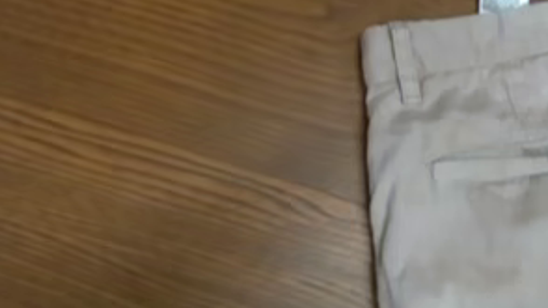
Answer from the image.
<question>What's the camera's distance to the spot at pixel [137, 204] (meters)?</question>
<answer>Estimated at 0.383 m.</answer>
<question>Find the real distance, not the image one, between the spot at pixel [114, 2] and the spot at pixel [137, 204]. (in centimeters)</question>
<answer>~13.4 cm</answer>
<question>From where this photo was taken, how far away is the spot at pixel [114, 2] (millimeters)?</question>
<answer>About 412 mm.</answer>
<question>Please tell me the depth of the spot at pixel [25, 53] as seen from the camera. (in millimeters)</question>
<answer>406 mm from the camera.</answer>
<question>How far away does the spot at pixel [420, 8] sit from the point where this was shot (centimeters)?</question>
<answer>Approximately 40.8 cm.</answer>
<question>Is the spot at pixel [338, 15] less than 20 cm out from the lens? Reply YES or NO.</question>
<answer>NO</answer>
